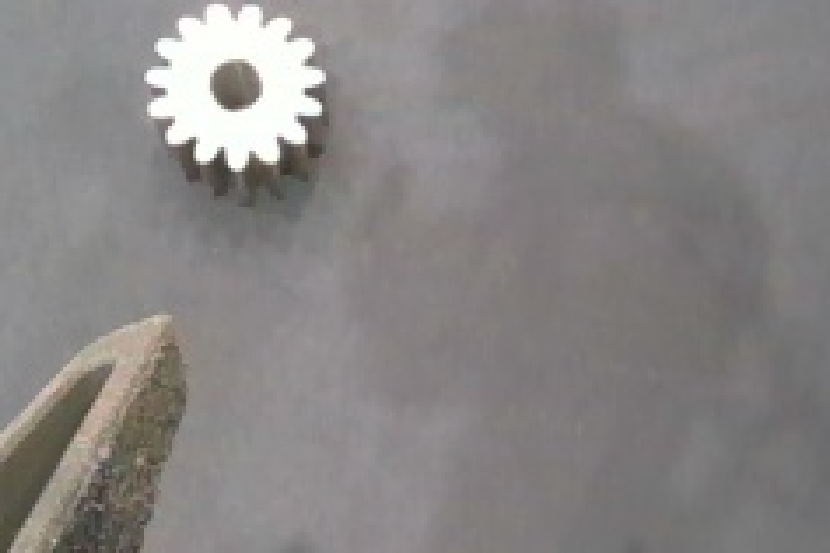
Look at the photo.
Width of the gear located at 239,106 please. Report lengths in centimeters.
It measures about 4.8 centimeters.
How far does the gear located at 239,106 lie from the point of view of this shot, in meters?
That's 0.344 meters.
